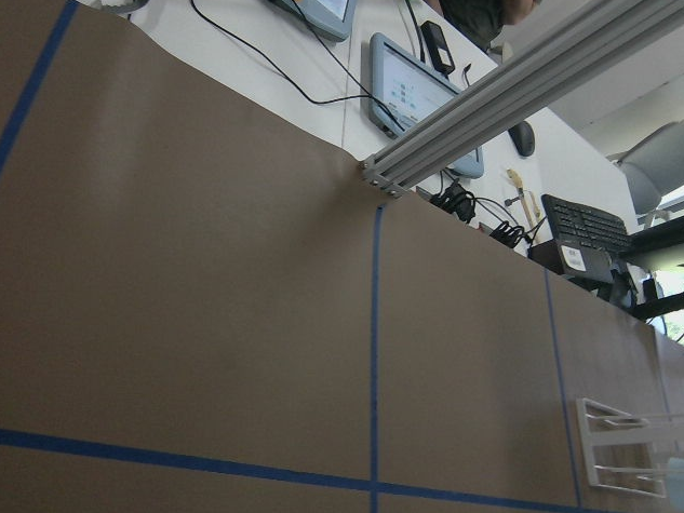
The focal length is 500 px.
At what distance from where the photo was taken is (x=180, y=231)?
1.567 feet

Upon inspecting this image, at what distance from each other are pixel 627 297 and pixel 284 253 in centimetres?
97.7

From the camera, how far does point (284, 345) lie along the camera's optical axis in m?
0.501

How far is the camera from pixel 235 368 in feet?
1.511

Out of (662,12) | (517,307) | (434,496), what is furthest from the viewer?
(517,307)

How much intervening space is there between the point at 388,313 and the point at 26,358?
0.371 metres

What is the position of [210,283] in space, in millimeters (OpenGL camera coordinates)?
(-125, -26, -476)

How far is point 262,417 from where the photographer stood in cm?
45.9

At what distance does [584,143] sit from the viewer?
58.30 inches

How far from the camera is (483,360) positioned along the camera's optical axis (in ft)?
2.227

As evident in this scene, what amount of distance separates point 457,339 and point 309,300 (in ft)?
0.762

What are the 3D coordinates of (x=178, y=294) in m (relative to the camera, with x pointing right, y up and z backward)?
(-0.147, -0.034, -0.454)

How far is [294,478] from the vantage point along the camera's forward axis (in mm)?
456

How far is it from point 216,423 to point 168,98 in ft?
1.076

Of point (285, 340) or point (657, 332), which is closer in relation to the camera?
point (285, 340)

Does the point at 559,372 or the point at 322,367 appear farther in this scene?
the point at 559,372

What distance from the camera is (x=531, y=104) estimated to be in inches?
20.97

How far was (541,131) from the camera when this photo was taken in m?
1.328

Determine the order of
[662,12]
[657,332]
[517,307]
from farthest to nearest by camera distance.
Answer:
1. [657,332]
2. [517,307]
3. [662,12]

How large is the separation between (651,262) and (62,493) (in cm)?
130.8

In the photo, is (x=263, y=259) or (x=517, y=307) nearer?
(x=263, y=259)

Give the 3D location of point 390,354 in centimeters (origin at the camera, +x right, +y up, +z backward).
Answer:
(5.6, -11.4, -58.1)

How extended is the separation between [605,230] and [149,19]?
1.136m
